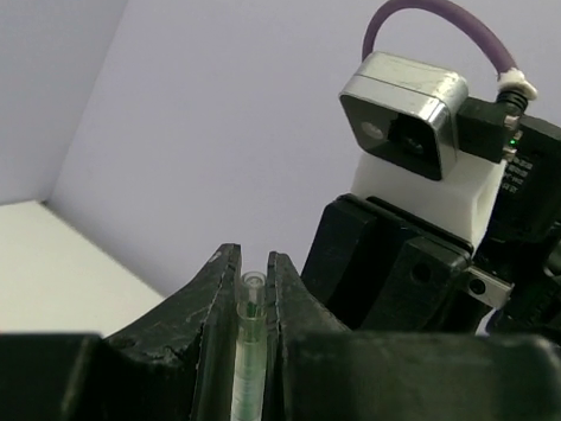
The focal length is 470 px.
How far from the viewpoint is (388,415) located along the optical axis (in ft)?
0.101

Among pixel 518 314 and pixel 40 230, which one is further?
pixel 40 230

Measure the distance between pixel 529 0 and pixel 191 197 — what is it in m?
0.609

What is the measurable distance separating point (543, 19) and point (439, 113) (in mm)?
600

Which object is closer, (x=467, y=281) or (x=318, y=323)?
(x=318, y=323)

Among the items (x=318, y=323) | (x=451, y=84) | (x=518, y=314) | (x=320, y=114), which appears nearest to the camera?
(x=318, y=323)

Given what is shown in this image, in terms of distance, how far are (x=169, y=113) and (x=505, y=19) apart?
558 mm

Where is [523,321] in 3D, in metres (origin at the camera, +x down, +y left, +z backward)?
(0.065, -0.141, -0.270)

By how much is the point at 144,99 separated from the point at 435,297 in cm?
79.7

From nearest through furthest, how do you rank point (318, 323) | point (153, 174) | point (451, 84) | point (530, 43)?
1. point (318, 323)
2. point (451, 84)
3. point (530, 43)
4. point (153, 174)

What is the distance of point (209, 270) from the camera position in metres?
0.122

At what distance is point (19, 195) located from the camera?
2.912ft

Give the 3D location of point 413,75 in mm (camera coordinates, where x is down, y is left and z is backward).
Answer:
(-46, -45, -159)

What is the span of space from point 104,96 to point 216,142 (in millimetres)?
250

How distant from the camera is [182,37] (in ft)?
2.655

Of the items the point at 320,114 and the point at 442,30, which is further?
the point at 320,114

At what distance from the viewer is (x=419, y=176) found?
180mm

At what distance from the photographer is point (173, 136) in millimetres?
850

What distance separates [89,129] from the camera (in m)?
0.908

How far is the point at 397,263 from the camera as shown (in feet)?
0.553

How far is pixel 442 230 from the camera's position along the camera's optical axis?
0.569 feet

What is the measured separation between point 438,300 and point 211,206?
71.5 cm

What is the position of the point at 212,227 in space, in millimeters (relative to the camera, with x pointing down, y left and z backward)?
(30, 124, -855)
